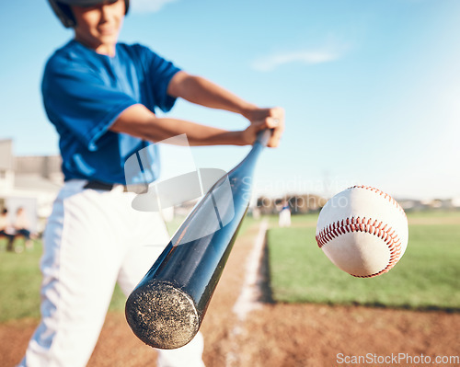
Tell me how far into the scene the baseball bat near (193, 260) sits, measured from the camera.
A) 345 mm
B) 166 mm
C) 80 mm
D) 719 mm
D)
